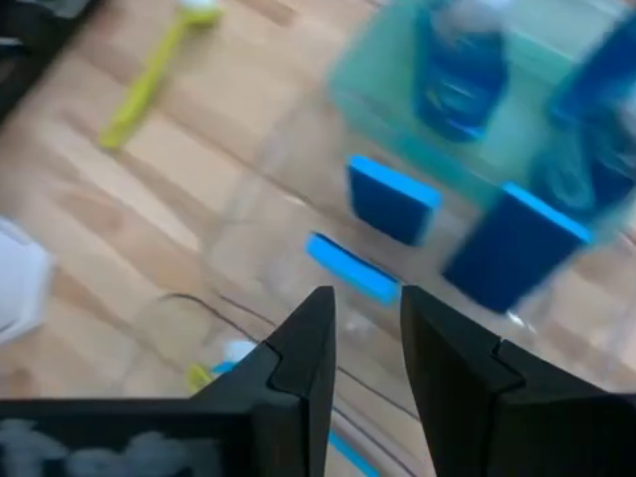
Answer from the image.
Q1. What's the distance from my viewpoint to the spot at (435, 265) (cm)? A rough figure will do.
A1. 37 centimetres

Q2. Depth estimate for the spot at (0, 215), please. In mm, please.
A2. 457 millimetres

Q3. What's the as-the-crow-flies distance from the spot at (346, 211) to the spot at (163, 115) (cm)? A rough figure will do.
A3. 22 centimetres

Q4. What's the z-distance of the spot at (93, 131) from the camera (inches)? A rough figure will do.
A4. 18 inches

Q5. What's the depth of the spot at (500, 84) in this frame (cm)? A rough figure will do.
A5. 31 centimetres

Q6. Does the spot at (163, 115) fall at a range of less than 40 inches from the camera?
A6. yes

